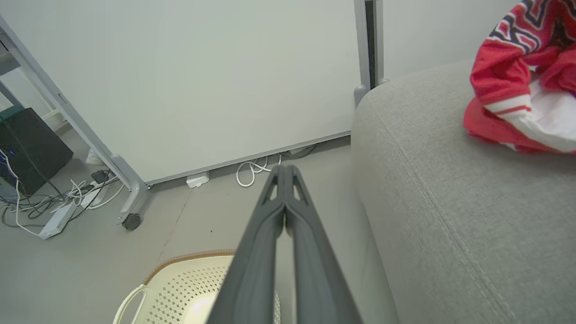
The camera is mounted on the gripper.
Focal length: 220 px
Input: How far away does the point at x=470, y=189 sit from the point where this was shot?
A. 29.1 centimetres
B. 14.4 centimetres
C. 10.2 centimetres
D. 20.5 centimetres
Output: D. 20.5 centimetres
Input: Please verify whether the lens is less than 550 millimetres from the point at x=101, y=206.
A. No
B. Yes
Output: A. No
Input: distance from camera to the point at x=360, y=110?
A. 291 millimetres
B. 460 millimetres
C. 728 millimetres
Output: B. 460 millimetres
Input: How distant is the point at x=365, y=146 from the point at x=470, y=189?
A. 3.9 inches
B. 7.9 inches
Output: B. 7.9 inches
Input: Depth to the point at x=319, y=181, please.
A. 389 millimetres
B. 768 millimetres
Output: B. 768 millimetres
